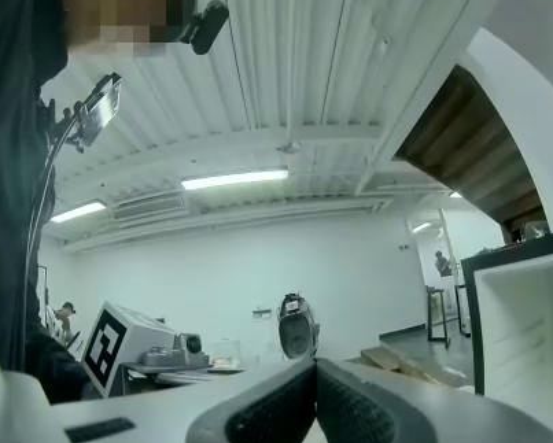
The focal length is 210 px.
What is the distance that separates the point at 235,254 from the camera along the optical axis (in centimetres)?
343.9

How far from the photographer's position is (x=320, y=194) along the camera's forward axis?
11.461 ft

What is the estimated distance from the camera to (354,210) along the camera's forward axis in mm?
3464

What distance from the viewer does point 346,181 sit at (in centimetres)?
300.5

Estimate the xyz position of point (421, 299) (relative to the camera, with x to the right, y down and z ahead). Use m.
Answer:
(2.498, 1.294, 2.845)

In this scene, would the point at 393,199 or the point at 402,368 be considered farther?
the point at 393,199

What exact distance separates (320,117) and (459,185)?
189.2cm

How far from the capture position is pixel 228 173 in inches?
91.91

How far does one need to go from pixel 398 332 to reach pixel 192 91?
413.1 centimetres

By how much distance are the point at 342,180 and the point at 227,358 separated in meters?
3.12

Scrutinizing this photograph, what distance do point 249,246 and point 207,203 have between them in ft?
3.32

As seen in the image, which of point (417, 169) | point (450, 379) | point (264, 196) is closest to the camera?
point (450, 379)

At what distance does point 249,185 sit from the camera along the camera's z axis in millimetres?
3208

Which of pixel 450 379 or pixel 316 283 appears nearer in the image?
pixel 450 379

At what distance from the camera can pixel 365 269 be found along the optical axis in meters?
3.14

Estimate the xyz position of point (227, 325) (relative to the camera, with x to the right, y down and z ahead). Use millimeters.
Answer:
(-834, 1612, 3039)

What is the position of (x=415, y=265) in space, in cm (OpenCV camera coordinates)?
(243.1, 71.1, 308.1)

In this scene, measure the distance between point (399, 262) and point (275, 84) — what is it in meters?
3.19

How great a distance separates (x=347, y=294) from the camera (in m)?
3.02

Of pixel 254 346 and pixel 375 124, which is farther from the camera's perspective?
pixel 254 346

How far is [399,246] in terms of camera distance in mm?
3237

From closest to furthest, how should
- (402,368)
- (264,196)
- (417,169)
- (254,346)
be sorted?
1. (402,368)
2. (417,169)
3. (254,346)
4. (264,196)

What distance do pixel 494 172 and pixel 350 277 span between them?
2.52 m
